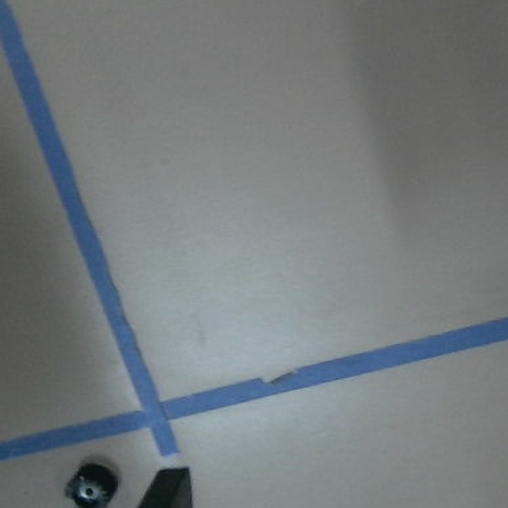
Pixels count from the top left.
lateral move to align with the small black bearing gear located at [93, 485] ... Left: 12.6 centimetres
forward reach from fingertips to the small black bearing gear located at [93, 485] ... 12.9 centimetres
